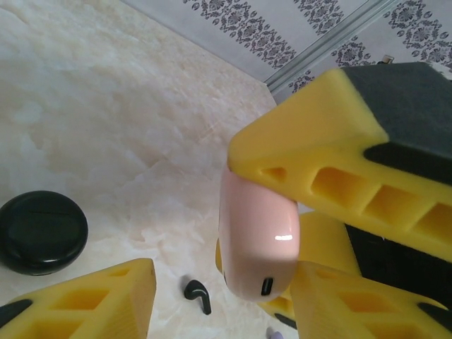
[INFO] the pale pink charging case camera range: 7.3 centimeters.
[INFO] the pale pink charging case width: 2.4 centimeters.
